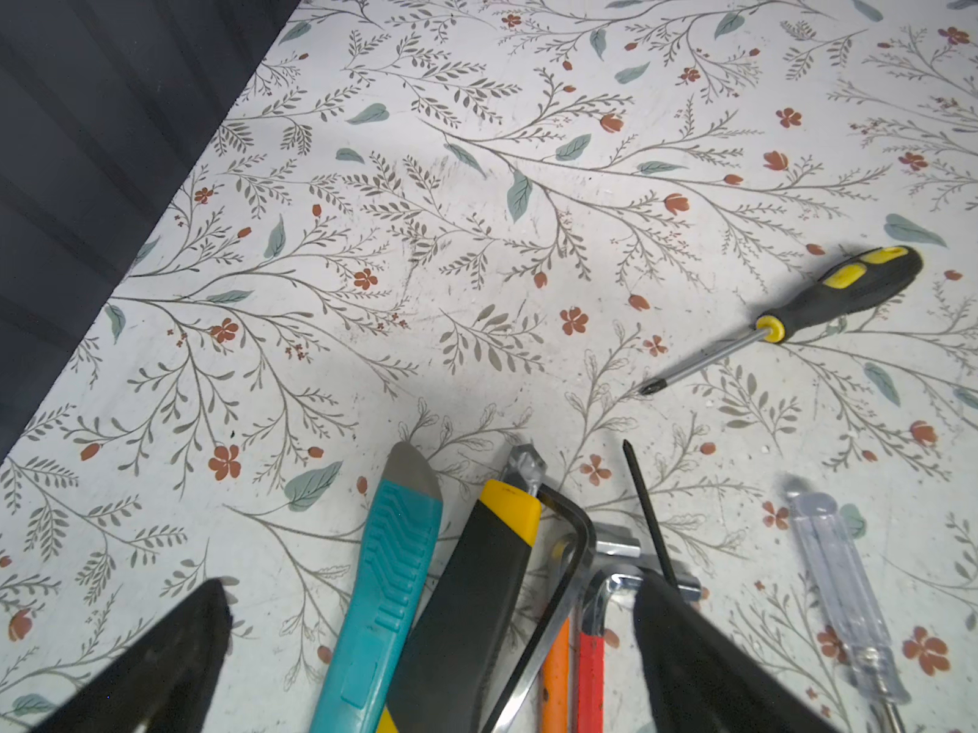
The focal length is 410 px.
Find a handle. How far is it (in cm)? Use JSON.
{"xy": [401, 528], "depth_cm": 19.4}
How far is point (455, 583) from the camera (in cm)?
18.6
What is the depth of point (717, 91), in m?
0.294
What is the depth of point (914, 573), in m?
0.186
